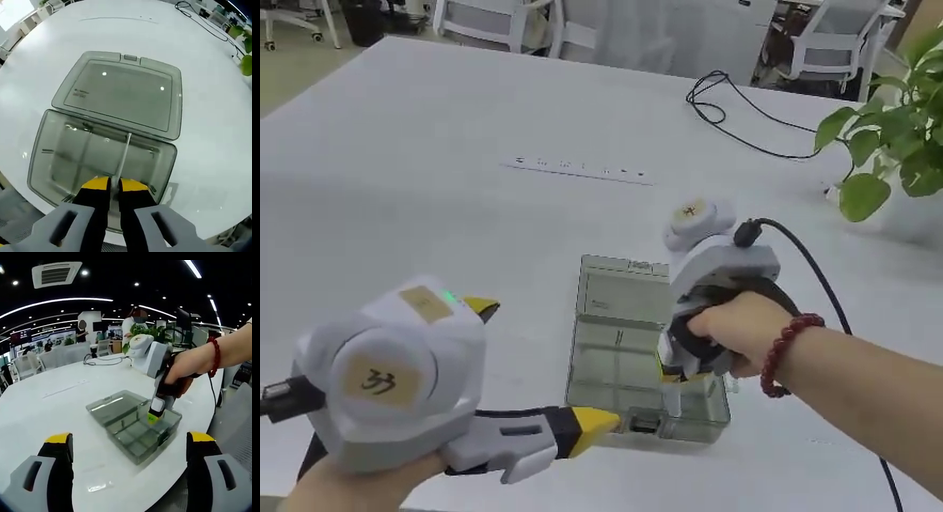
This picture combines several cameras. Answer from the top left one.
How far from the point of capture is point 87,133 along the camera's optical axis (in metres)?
0.151

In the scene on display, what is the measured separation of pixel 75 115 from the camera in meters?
0.120

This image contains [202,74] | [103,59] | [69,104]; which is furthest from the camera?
[202,74]

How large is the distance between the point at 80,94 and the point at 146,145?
11.3 centimetres

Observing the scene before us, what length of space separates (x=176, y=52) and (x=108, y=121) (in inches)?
8.82

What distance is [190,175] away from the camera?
0.454ft

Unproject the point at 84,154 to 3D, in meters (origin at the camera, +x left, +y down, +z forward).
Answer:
(0.057, 0.040, 0.145)

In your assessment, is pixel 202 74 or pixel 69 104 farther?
pixel 202 74

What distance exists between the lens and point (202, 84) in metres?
0.174

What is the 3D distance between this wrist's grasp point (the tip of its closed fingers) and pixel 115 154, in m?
0.035

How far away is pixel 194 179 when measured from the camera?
137 mm

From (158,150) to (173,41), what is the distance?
0.268 metres

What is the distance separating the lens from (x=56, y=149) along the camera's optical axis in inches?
5.71

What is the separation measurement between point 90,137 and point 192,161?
0.522 ft

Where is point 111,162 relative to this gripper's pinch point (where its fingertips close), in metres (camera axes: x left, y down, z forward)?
(0.010, -0.015, 0.019)

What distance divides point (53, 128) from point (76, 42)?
9.26 inches

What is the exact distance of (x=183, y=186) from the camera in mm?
135

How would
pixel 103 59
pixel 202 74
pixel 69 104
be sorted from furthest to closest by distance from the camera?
pixel 202 74 > pixel 103 59 > pixel 69 104

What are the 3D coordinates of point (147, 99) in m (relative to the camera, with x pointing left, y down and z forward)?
(-0.028, -0.034, 0.135)

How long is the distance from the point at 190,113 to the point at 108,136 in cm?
13.6

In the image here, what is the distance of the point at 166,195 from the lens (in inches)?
3.68

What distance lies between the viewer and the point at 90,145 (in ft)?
0.485

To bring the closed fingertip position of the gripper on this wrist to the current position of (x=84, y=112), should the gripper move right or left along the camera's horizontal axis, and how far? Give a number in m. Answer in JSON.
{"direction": "left", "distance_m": 0.041}

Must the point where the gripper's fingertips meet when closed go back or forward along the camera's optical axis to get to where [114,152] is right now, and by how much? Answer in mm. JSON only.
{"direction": "forward", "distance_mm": 22}

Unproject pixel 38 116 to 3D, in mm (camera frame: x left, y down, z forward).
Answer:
(159, -18, 159)

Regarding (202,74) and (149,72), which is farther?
(202,74)
